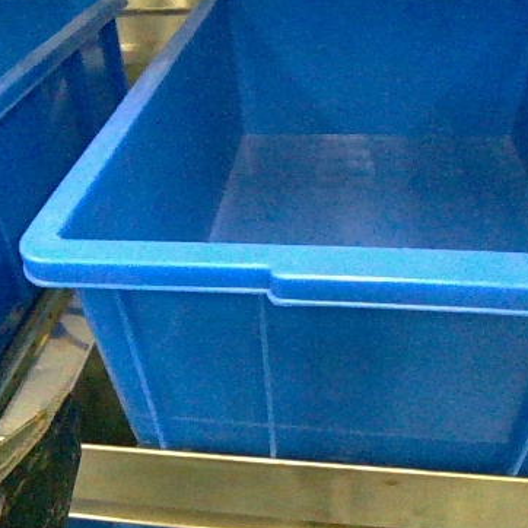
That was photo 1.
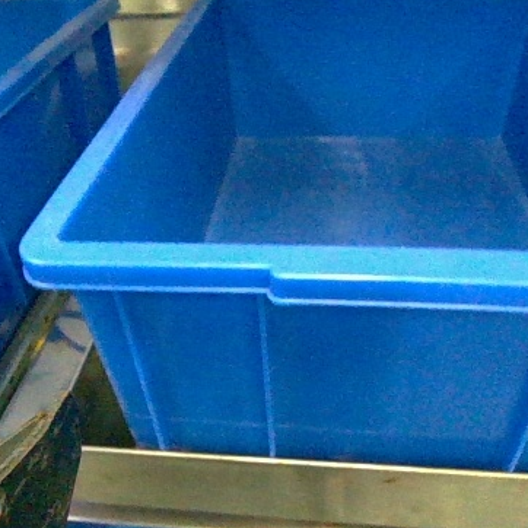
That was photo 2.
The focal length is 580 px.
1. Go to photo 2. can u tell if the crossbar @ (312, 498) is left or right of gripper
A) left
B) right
B
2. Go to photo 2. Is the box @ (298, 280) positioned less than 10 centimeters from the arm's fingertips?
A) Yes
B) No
B
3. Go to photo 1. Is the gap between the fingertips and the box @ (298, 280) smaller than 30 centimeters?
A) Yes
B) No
A
